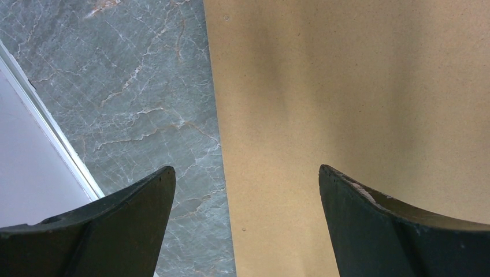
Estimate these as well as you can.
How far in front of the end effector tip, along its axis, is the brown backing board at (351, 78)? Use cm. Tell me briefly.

Looks like 6.1 centimetres.

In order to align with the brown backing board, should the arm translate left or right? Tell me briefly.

Going by the photo, right.

